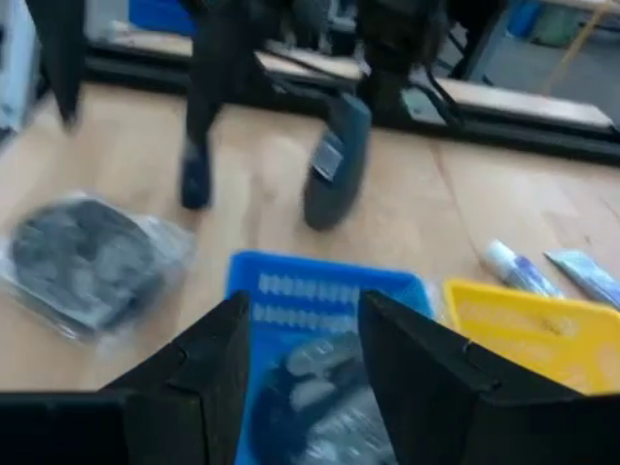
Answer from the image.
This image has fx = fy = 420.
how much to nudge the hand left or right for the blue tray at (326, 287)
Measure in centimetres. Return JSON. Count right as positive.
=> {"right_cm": 3}
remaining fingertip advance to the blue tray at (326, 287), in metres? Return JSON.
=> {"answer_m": 0.12}
